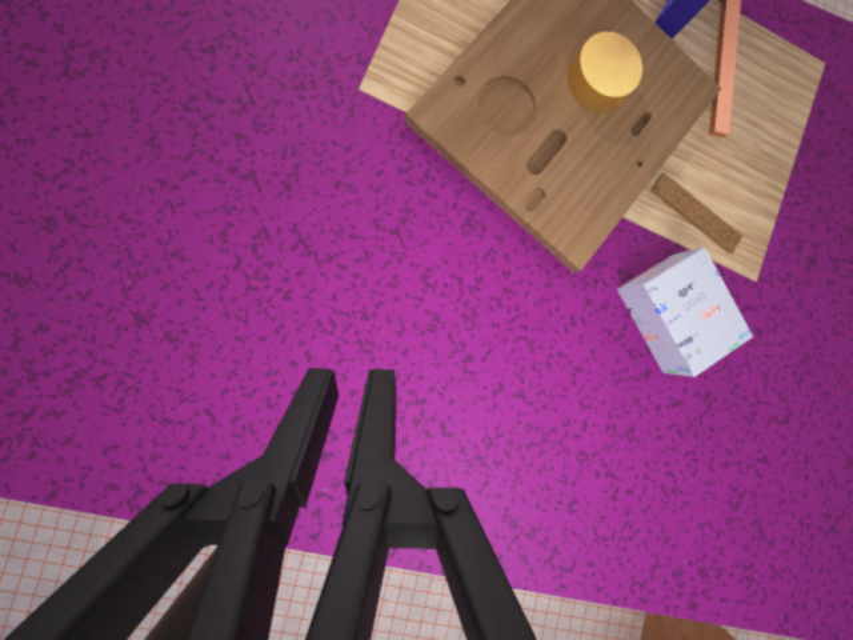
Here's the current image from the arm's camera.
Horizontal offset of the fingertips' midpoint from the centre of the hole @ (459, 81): 0.211m
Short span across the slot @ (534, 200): 0.010m
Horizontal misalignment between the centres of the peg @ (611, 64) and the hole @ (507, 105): 0.077m
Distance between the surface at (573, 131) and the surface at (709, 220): 0.138m
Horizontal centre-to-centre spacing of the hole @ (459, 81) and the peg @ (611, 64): 0.110m
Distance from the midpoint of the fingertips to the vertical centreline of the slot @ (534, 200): 0.167m
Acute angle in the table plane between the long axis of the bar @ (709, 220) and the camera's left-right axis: 35 degrees
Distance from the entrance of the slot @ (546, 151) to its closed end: 0.008m
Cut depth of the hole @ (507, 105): 0.003m
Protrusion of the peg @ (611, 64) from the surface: 0.017m
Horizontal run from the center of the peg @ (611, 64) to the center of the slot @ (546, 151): 0.073m
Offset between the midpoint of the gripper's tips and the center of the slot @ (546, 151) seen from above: 0.202m
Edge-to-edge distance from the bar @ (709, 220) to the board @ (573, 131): 0.007m
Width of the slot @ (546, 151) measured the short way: 0.014m
